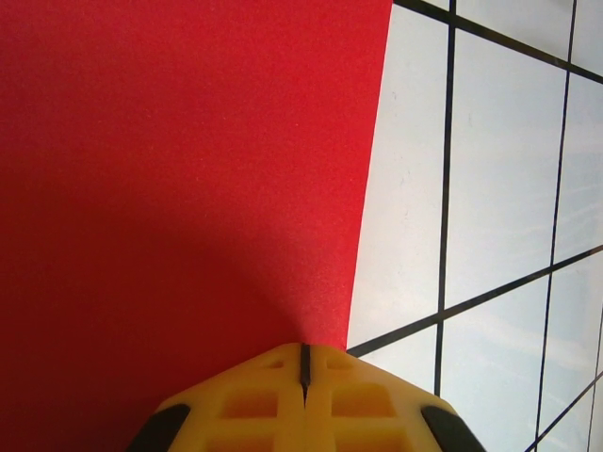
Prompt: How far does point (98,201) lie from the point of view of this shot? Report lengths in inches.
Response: From the lens, point (98,201) is about 2.5 inches away.

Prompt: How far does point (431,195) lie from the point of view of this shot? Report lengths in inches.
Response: From the lens, point (431,195) is about 4.8 inches away.

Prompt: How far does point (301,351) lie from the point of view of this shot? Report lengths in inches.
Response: From the lens, point (301,351) is about 3.4 inches away.

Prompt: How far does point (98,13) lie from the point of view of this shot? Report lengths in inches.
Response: From the lens, point (98,13) is about 2.4 inches away.

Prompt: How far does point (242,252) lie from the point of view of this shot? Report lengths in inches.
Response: From the lens, point (242,252) is about 3.2 inches away.

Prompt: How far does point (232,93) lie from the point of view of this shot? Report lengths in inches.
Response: From the lens, point (232,93) is about 3.0 inches away.

